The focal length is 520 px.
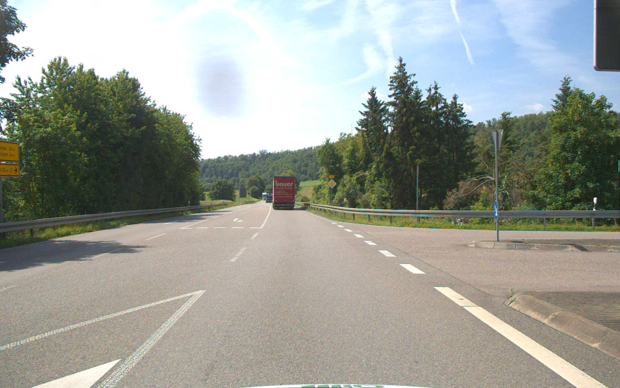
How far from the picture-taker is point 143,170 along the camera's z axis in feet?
140

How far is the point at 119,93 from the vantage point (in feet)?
112

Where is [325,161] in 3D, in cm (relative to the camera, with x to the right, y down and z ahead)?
(142, -367, 6913)

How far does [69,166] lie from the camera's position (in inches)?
1191

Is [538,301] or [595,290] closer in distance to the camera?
[538,301]

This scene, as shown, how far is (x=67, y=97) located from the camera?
112ft

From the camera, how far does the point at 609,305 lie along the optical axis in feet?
21.6

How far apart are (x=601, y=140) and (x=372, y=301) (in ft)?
83.1

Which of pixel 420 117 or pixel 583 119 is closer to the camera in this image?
pixel 583 119

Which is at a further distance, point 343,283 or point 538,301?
point 343,283

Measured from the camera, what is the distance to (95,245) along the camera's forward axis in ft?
52.5

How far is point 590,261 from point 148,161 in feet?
120

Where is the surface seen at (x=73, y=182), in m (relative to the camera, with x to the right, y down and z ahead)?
(-14.57, -0.48, 31.44)

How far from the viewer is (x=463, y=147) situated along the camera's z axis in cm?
4999

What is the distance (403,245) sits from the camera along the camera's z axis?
622 inches

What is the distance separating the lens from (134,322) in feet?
20.2

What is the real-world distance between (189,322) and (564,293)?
5.07 m

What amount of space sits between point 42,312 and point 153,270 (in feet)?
11.5

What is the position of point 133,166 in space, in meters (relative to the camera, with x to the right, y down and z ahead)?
(-13.02, -1.66, 37.36)

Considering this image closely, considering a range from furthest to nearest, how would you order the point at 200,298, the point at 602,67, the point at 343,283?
the point at 343,283, the point at 200,298, the point at 602,67

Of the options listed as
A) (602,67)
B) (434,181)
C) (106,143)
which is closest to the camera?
(602,67)

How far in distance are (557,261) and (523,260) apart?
0.72 metres

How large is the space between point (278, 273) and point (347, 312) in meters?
3.39
